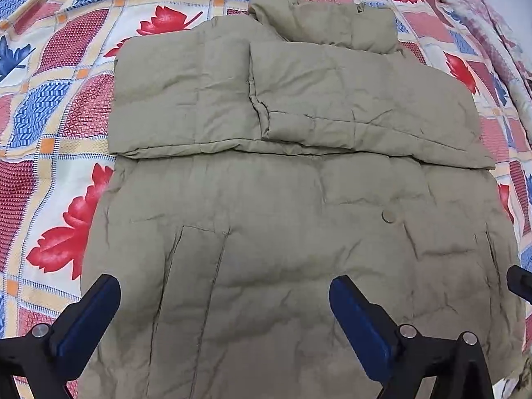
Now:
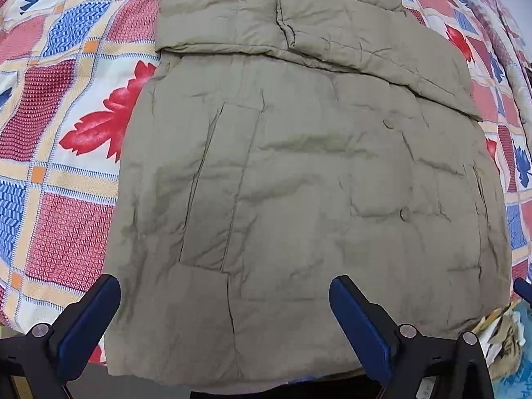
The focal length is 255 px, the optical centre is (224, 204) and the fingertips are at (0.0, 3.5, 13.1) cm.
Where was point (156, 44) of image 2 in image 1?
[109, 146]
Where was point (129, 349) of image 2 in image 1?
out of view
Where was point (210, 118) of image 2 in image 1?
[167, 250]
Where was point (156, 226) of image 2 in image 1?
[122, 361]
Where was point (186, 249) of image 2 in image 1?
[152, 386]
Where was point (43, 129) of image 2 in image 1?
[12, 238]
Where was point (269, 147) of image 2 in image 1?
[236, 284]
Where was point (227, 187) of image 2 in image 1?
[189, 330]
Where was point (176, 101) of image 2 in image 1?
[130, 227]
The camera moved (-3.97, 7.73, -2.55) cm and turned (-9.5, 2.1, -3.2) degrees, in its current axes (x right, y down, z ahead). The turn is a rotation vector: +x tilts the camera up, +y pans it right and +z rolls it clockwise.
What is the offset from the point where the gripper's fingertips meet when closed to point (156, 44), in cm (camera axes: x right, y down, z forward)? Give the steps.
Match in image 1: (109, 146)
Lens distortion: large, but it mostly cancels out here
With the camera's turn undone = (109, 146) rotated by (9.5, -2.1, 3.2) degrees = (96, 91)
Shift in x = 96 - 156 = -60 px
Pixels from centre = 96 - 224 = -128 px
Depth = (focal length * move right - pixels from centre * move ahead) / shift = (255 * (-3.97) - (-128) * (-2.55)) / (-60) = (-1012.35 - 326.4) / (-60) = -1338.75 / (-60) = 22.3 cm
Right of the camera: about -7.1 cm
Down from the camera: about -16.8 cm
Offset = (right, down, depth) - fingertips = (-7.1, -16.8, 22.3) - (0.0, 3.5, 13.1) = (-7.1, -20.3, 9.2) cm
Would the fingertips close on that exact spot? no
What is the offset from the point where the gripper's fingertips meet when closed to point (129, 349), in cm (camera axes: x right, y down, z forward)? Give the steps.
Match in image 1: out of view, so can't triangulate
Estimated depth: about 17.6 cm
Right of the camera: about -7.9 cm
Down from the camera: about 12.1 cm
Offset = (right, down, depth) - fingertips = (-7.9, 12.1, 17.6) - (0.0, 3.5, 13.1) = (-7.9, 8.6, 4.5) cm
Would the fingertips close on that exact spot? no
